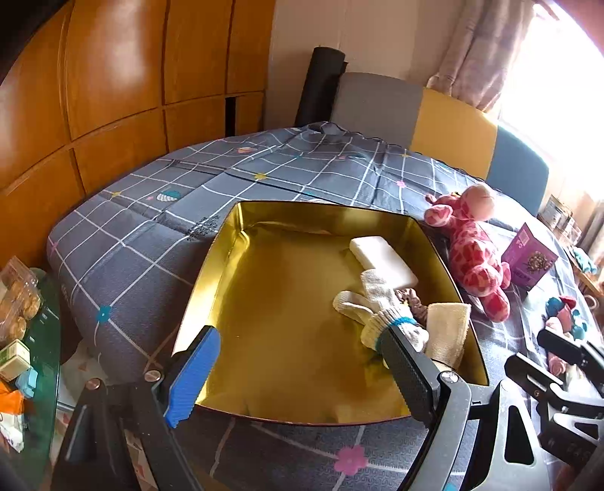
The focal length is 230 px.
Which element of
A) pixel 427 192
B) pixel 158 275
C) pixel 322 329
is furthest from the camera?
pixel 427 192

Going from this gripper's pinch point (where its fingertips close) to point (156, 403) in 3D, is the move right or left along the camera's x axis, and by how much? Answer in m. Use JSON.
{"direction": "left", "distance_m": 0.047}

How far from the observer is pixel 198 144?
0.67m

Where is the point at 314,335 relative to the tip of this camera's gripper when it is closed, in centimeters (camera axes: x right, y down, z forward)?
(1.5, 4.0, 10.2)

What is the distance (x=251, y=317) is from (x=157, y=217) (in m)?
0.28

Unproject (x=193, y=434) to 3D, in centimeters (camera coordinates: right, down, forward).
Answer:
(-9.4, 15.1, 14.7)

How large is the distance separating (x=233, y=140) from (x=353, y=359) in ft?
2.55

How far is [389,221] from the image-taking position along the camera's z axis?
339 millimetres

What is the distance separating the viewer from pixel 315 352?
0.717 feet

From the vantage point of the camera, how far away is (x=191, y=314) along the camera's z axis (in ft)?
0.62

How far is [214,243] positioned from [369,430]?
9.90 inches

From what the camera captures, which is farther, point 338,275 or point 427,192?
point 427,192

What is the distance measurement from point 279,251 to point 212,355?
23.4cm

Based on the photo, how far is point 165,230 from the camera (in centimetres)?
33.9

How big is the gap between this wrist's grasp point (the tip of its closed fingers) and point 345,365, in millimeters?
112

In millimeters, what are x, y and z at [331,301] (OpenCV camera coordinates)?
(37, 44, 266)

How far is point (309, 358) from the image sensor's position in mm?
213

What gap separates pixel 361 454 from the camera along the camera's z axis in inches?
5.67

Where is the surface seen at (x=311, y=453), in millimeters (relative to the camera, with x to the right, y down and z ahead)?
(9, 159, 146)

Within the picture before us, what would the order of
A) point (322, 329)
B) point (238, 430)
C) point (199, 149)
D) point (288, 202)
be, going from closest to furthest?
point (238, 430) → point (322, 329) → point (288, 202) → point (199, 149)

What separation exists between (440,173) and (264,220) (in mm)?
645

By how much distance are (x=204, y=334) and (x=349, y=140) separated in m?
0.88

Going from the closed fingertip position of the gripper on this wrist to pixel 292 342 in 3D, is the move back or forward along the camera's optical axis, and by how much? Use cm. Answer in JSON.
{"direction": "forward", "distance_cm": 9.5}

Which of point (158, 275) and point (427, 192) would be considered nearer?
point (158, 275)

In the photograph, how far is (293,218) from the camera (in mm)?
347

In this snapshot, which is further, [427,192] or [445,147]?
[445,147]

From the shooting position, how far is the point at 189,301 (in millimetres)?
188
